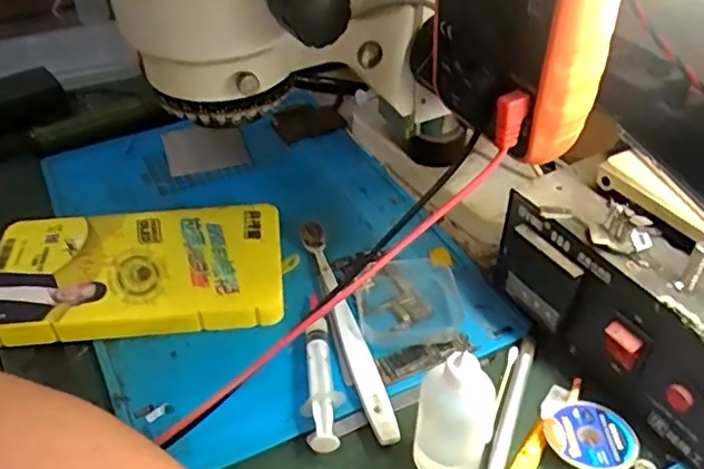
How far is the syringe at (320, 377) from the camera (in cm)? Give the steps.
Edges: (320, 318), (323, 453)
True span across the view ~ 7.8 cm
Span in the image = sqrt((323 - 320)**2 + (453 - 318)**2) = 135 px
Focal length ~ 660 px
Distance = focal length * true span / span in the image = 660 * 7.8 / 135 = 38.1 cm
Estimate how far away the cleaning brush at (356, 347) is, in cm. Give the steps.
Edges: (305, 224), (392, 445)
True span across the view ~ 15.0 cm
Span in the image = sqrt((392 - 305)**2 + (445 - 224)**2) = 238 px
Distance = focal length * true span / span in the image = 660 * 15.0 / 238 = 41.6 cm
